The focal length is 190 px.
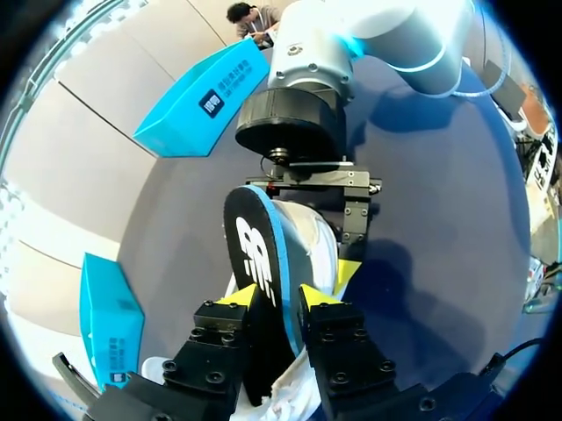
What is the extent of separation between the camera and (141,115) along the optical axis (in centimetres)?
110.6

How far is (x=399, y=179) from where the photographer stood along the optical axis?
0.197 metres

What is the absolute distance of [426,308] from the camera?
0.133m

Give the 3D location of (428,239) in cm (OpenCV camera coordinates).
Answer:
(16.7, 2.7, 15.9)

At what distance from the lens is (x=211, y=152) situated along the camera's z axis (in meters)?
0.384

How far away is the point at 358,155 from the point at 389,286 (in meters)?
0.174

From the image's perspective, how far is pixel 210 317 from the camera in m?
0.074

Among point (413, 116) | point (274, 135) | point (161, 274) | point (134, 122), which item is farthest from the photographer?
point (134, 122)

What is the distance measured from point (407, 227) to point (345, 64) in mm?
189

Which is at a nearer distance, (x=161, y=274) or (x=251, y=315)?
(x=251, y=315)

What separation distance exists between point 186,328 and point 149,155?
1.556 m

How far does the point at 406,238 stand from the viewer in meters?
0.172

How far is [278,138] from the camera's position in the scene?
111 millimetres

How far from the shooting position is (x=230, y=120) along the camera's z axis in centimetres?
40.3

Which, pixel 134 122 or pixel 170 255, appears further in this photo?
pixel 134 122

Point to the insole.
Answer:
(256, 250)

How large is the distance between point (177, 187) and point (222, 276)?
26.7cm

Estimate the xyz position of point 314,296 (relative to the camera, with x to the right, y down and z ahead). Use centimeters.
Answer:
(2.0, 4.6, 9.7)
